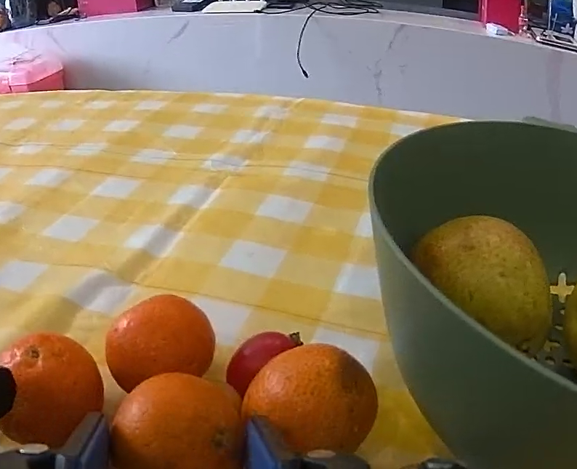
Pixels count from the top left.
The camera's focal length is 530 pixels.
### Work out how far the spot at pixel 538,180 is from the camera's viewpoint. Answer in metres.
0.3 m

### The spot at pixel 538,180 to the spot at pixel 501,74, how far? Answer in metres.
1.4 m

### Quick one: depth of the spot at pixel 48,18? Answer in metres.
2.0 m

